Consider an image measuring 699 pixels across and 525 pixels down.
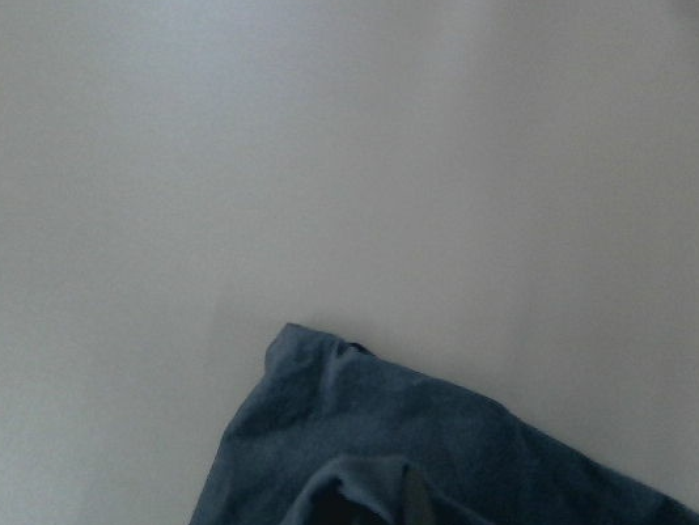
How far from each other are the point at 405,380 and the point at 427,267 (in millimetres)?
78

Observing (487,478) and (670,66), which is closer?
(487,478)

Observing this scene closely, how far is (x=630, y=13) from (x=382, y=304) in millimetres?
303

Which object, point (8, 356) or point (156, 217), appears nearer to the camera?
point (8, 356)

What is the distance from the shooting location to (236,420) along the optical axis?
255mm

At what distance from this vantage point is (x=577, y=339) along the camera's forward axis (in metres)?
0.33

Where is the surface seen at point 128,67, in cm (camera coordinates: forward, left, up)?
(34.6, 12.5, 11.0)

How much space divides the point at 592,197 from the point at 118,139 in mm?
274

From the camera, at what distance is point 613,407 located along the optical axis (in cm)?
31.4

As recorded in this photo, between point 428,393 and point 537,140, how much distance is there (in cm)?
19.3

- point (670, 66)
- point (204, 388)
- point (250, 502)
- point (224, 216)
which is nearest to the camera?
point (250, 502)

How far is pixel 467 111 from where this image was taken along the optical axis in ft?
1.25

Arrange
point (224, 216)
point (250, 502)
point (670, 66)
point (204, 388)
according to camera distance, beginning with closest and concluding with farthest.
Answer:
point (250, 502) < point (204, 388) < point (224, 216) < point (670, 66)

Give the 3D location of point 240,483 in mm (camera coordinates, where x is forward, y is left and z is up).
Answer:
(239, 44, -88)

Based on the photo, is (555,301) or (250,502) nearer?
(250,502)

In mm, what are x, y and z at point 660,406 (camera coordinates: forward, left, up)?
(320, -164, -76)

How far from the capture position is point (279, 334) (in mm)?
285

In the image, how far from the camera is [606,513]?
0.27m

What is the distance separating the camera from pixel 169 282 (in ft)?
0.96

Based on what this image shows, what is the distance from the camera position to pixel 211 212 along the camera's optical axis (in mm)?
315

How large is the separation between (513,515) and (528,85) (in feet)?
0.88

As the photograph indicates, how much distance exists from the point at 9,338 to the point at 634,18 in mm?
447

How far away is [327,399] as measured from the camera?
0.26 m
